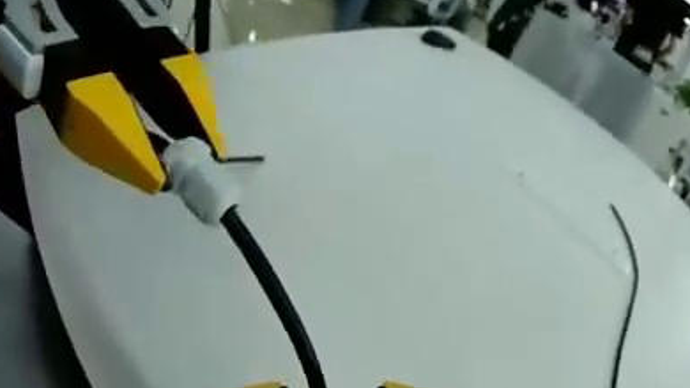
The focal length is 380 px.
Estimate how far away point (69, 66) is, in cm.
10.2
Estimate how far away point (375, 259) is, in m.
0.362
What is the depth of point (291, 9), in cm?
309.8
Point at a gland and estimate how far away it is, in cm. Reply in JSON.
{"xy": [191, 178], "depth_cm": 11.8}
